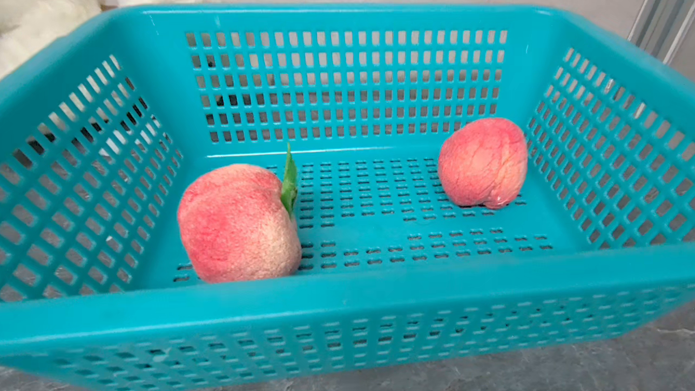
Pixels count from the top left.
Edge to edge, the peach at pixel column 481, row 164 spans 6.0 cm.
The peach at pixel column 481, row 164 sits 24.1 cm from the camera.
The teal basket sits 19.8 cm from the camera.
